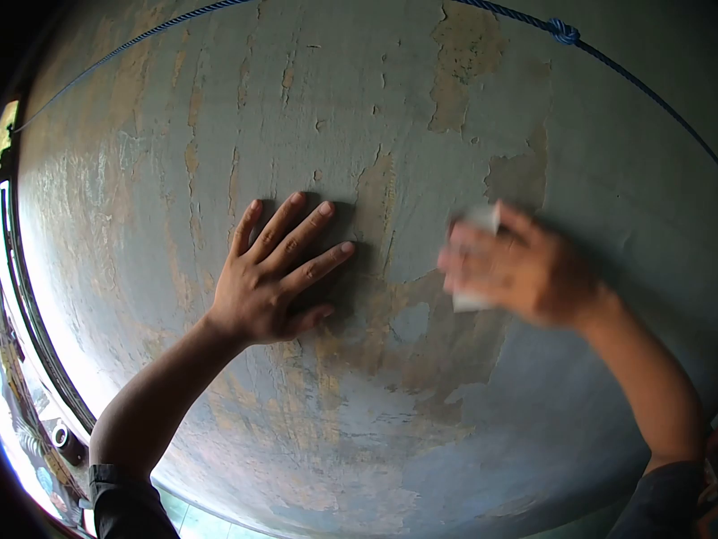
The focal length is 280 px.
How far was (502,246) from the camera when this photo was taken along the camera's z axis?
8.81 inches

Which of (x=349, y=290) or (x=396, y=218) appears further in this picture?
(x=349, y=290)

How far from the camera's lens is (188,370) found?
0.235 meters

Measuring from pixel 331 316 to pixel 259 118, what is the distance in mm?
220

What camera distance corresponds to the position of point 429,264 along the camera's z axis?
26.3 cm

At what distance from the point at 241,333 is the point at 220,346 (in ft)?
0.098

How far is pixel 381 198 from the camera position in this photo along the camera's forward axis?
0.246 meters

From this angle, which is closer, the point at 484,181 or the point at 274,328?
the point at 484,181

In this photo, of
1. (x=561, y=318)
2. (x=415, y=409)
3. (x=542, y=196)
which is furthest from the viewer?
(x=415, y=409)

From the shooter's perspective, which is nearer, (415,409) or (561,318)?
(561,318)

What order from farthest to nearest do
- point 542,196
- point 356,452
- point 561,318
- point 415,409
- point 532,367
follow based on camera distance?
point 356,452 → point 415,409 → point 532,367 → point 542,196 → point 561,318

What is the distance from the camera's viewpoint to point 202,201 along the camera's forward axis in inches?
10.40

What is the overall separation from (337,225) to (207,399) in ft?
1.294

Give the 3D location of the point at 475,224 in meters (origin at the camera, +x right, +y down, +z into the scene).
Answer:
(0.108, -0.043, 0.240)

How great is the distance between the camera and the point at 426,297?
0.917 feet

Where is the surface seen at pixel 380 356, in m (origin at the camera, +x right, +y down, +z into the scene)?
(0.024, 0.102, 0.313)

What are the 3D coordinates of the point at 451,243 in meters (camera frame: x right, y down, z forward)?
(0.087, -0.025, 0.249)

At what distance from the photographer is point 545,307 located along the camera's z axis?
198 millimetres

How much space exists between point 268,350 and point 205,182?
0.215 m

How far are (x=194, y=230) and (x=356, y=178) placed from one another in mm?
196

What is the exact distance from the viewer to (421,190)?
23.9cm

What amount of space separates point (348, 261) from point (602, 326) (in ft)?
0.864

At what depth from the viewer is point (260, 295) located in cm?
25.7
